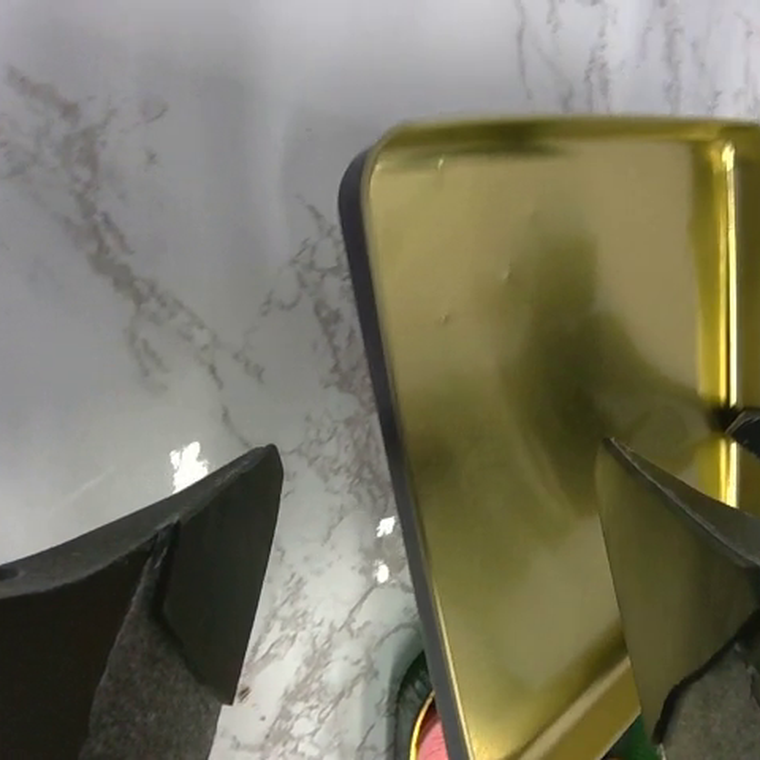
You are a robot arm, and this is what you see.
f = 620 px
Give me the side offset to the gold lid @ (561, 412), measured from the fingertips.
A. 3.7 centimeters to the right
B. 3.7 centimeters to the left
A
